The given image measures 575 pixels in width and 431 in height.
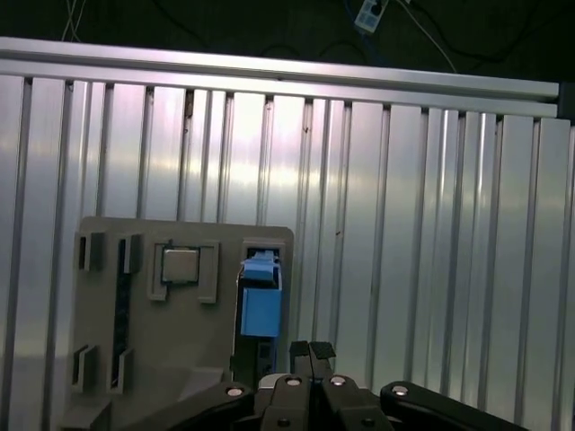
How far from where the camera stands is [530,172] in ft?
1.216

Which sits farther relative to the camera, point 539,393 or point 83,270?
point 539,393

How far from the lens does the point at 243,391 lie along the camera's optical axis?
106 mm

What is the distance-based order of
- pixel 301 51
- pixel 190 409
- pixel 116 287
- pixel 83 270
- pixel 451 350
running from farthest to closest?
1. pixel 301 51
2. pixel 451 350
3. pixel 83 270
4. pixel 116 287
5. pixel 190 409

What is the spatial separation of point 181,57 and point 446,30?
3.875 feet

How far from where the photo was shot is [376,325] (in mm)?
361

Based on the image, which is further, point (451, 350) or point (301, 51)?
point (301, 51)

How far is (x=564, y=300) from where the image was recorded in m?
0.366

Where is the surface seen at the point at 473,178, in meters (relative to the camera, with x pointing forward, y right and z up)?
(0.365, 0.194, 0.044)

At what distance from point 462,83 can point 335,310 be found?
26.5 centimetres

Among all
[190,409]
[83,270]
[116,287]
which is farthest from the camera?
[83,270]

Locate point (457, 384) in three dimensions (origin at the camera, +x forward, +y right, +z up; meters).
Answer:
(0.362, 0.177, -0.169)

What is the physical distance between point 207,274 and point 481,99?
1.077ft

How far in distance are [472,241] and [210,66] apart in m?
0.320

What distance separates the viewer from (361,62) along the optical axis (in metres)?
1.196

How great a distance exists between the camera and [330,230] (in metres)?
0.361

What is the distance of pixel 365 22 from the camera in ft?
3.887

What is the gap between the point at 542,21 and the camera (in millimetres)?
1217

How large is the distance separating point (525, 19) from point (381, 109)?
126.3 centimetres

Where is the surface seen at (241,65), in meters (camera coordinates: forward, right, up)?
(0.355, -0.045, 0.156)

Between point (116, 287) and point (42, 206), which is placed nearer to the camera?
point (116, 287)

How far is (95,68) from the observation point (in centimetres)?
35.1

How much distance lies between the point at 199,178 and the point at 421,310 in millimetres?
261
